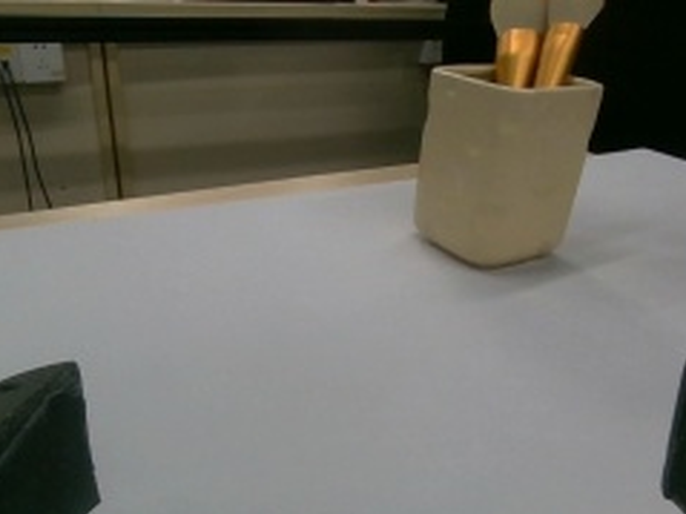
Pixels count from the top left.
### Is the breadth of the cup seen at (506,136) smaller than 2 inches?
No

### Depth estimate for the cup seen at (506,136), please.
34.5 centimeters

